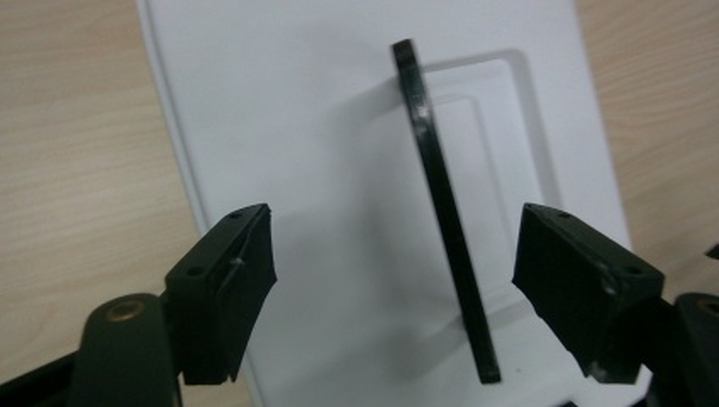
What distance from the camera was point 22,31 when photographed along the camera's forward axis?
0.735 ft

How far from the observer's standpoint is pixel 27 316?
0.228m

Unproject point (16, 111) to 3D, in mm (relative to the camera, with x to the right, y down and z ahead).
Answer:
(-210, -57, 224)

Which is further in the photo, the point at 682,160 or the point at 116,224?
the point at 682,160

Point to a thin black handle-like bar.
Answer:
(441, 221)

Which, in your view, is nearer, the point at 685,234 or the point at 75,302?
the point at 75,302

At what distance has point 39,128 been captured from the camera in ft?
0.745

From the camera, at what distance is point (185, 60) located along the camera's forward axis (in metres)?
0.225

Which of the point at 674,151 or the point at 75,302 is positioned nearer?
the point at 75,302

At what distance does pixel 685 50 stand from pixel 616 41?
0.278 ft

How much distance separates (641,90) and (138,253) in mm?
450

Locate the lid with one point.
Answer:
[323,102]

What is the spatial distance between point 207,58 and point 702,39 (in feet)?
1.505

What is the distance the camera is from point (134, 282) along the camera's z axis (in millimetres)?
243

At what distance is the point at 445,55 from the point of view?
26.8 cm

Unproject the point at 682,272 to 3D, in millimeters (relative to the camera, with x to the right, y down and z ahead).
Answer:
(323, 68, 365)

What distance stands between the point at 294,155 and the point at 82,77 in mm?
142

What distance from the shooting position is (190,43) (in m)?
0.226

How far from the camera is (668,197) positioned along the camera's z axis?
35.9 cm
